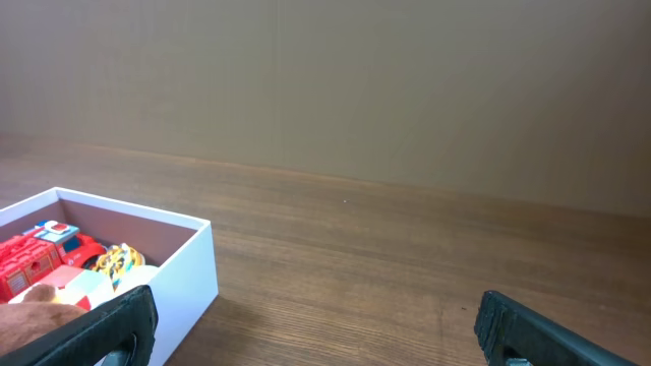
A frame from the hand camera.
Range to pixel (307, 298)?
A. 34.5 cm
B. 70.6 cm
A
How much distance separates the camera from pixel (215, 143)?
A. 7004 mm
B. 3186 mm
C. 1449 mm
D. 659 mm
D
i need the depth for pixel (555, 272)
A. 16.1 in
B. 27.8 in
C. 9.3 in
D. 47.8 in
A
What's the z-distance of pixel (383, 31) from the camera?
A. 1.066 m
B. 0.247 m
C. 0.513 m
C
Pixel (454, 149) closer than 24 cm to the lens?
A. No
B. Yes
A
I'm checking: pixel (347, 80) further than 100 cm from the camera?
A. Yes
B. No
B
